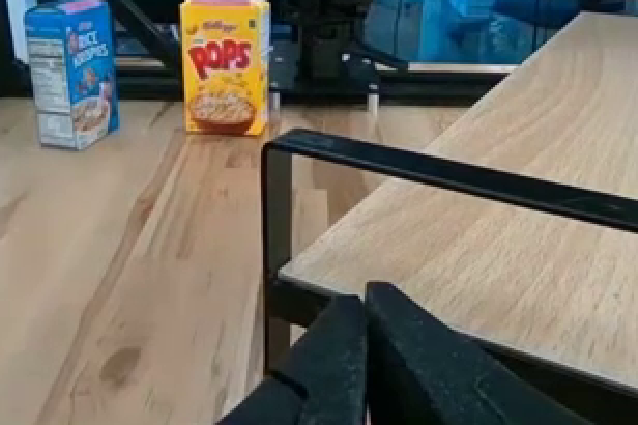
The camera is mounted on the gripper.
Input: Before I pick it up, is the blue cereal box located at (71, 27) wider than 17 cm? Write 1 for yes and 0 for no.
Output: 0
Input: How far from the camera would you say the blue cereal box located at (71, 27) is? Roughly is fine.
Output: Approx. 57 cm
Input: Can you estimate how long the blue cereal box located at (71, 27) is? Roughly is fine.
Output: Approx. 13 cm
